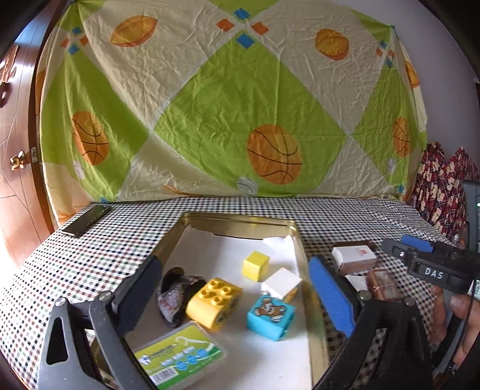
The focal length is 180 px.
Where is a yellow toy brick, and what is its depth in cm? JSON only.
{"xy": [255, 264], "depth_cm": 22.7}
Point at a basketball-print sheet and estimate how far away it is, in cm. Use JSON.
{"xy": [165, 99], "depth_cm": 36.1}
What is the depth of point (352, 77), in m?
0.37
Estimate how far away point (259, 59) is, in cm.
34.3
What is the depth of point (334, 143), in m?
0.45
